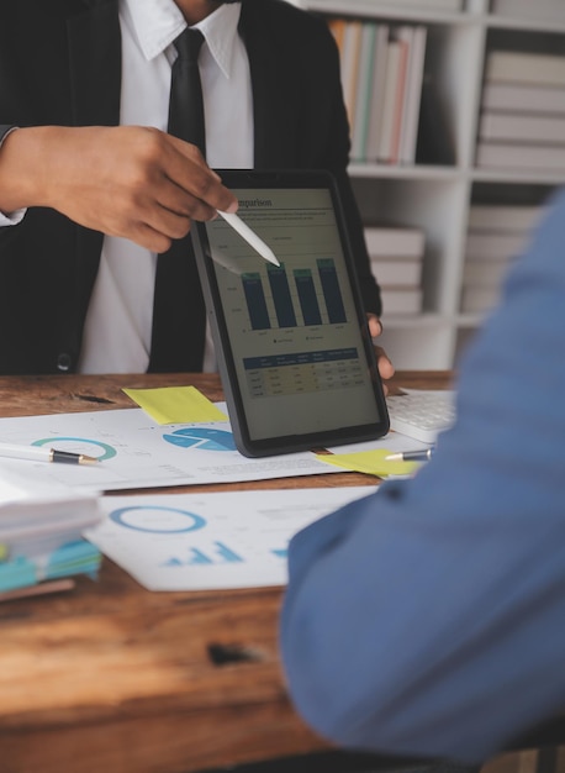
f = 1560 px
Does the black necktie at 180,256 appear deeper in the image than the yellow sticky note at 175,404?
Yes
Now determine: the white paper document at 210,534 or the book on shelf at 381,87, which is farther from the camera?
The book on shelf
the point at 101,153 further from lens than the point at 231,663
Yes
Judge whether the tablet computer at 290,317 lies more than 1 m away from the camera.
Yes
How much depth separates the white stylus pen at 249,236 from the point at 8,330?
About 0.32 m
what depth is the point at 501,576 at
About 0.85 m
